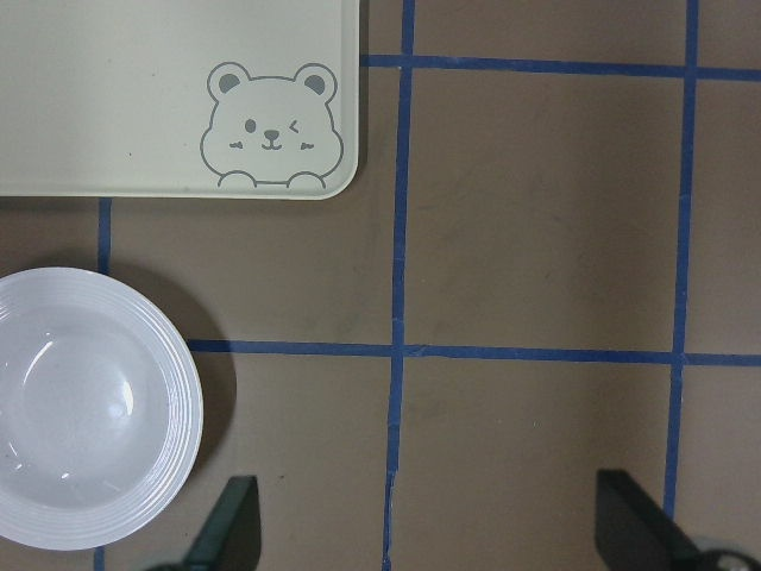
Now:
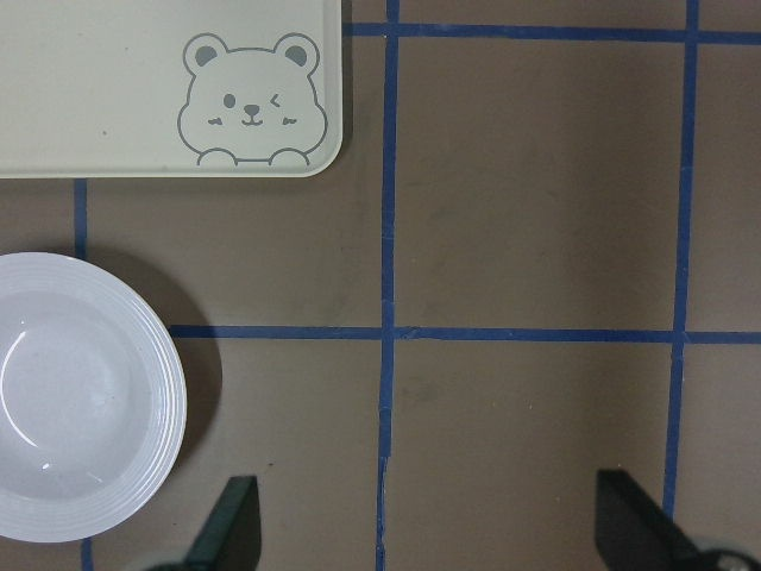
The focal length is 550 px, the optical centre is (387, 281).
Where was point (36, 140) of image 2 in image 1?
[64, 160]
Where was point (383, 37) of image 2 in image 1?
[398, 68]
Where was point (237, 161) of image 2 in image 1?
[256, 183]
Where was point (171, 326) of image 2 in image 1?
[190, 340]
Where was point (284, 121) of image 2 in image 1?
[302, 146]
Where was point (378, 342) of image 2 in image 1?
[388, 358]
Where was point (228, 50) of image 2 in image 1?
[251, 78]
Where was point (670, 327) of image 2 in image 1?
[669, 349]
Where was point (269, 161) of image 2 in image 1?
[287, 183]
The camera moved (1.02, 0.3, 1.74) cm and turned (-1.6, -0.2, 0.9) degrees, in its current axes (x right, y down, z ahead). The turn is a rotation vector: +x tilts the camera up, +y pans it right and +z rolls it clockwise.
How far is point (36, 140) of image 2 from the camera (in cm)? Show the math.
In image 1: (64, 160)
Lens distortion: small
Without the rotation = (64, 160) rotated by (1.6, 0.2, -0.9) degrees = (63, 149)
Shift in x = 63 - 36 = 27 px
Pixels from centre = 63 - 387 = -324 px
Depth = (focal length * move right - pixels from centre * move ahead) / shift = (550 * 1.02 - (-324) * 1.74) / 27 = (561 - (-563.76)) / 27 = 1124.76 / 27 = 41.7 cm
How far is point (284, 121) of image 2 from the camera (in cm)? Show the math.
In image 1: (302, 146)
Lens distortion: small
Without the rotation = (302, 146) rotated by (1.6, 0.2, -0.9) degrees = (301, 131)
Shift in x = 301 - 284 = 17 px
Pixels from centre = 301 - 387 = -86 px
Depth = (focal length * move right - pixels from centre * move ahead) / shift = (550 * 1.02 - (-86) * 1.74) / 17 = (561 - (-149.64)) / 17 = 710.64 / 17 = 41.8 cm
